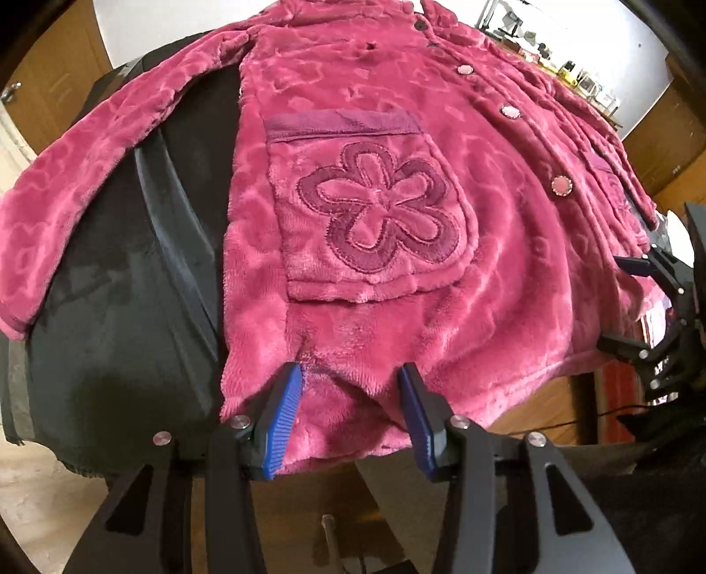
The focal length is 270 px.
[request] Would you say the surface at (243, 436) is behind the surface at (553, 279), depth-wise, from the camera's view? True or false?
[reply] False.
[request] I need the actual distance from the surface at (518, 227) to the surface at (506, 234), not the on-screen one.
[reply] Around 0.016 m.
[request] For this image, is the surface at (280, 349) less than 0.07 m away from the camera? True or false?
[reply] False.
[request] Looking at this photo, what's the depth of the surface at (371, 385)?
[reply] Around 0.108 m.
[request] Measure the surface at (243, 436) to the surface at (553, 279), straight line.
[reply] Around 0.165 m.
